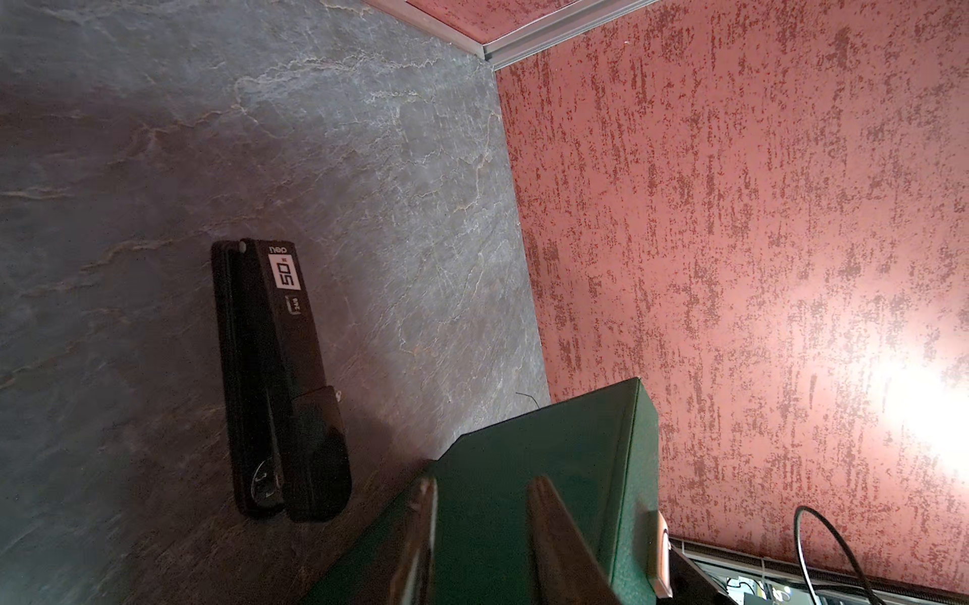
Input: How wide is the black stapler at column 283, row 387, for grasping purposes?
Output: 2.3 in.
